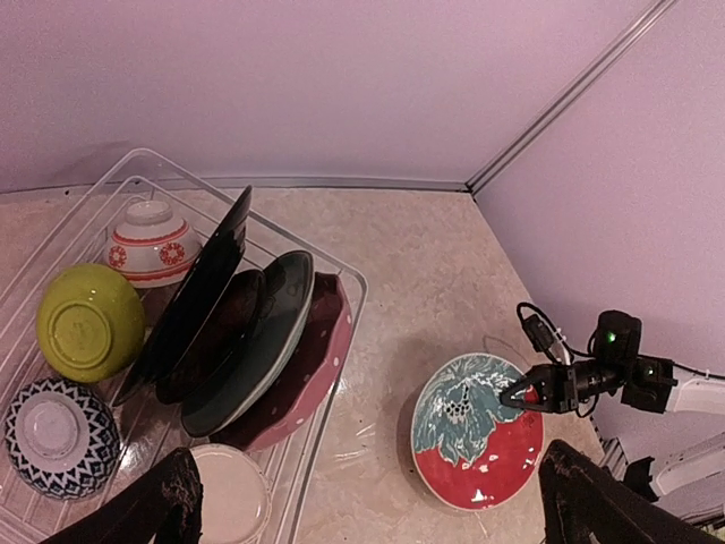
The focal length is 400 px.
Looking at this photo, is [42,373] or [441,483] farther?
[441,483]

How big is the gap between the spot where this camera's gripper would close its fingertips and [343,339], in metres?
0.215

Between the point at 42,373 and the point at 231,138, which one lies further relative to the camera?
the point at 231,138

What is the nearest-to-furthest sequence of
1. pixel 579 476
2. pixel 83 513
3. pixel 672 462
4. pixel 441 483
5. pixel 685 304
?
pixel 579 476 → pixel 83 513 → pixel 441 483 → pixel 672 462 → pixel 685 304

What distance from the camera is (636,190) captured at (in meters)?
0.697

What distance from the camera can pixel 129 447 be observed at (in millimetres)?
325

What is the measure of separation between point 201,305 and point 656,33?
0.962 metres

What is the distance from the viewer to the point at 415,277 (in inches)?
26.70

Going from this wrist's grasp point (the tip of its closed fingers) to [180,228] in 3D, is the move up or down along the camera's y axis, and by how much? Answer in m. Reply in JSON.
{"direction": "up", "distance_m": 0.094}

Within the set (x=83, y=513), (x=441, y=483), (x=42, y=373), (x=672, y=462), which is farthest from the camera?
(x=672, y=462)

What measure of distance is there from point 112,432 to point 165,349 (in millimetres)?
144

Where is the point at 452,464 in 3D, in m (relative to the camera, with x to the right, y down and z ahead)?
(0.115, 0.247, 0.469)

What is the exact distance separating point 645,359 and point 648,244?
35.4cm

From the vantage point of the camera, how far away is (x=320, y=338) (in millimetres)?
296

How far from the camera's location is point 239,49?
393mm

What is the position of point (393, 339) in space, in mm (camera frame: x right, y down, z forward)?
(44, 97, 580)

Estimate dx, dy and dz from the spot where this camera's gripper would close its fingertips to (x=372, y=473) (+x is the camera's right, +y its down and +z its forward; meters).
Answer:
(0.009, 0.194, 0.355)

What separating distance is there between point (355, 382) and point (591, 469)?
1.479 feet

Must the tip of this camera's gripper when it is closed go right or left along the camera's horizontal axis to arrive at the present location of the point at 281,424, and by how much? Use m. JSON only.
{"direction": "left", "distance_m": 0.060}

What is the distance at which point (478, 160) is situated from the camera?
91.2 centimetres

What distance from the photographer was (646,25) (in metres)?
0.583

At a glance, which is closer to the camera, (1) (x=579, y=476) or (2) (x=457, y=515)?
(1) (x=579, y=476)

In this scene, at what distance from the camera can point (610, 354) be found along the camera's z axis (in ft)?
1.625

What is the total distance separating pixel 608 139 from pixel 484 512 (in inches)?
30.23

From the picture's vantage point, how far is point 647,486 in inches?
19.86

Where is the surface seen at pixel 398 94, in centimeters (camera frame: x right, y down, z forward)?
(5.4, -27.9, 58.4)

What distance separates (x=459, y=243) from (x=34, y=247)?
2.414 feet
